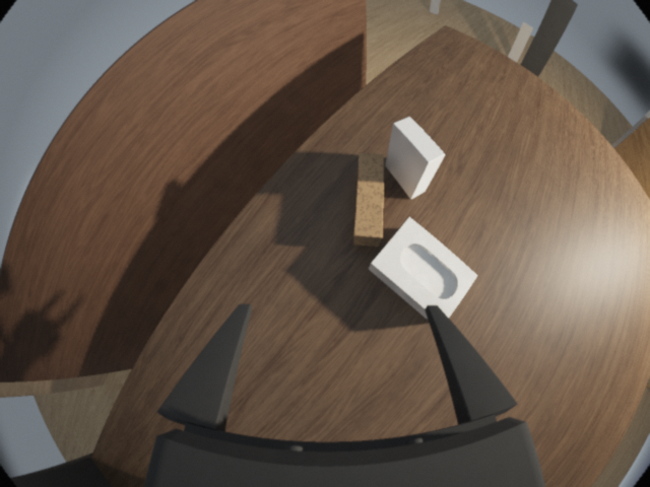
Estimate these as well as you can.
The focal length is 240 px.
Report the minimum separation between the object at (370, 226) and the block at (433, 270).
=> approx. 8 mm
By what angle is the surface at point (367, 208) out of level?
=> approx. 0°
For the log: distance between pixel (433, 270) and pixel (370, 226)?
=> approx. 84 mm
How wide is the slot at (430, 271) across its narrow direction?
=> approx. 34 mm
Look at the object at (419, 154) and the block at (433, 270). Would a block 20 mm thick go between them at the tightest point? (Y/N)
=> Y
